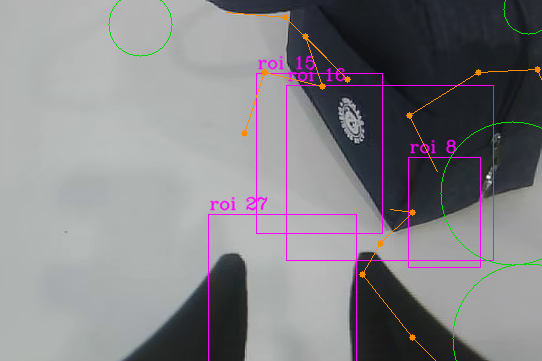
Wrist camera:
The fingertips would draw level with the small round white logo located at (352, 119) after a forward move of 26.5 cm.
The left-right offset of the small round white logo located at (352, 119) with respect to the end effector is 4.3 cm to the right.
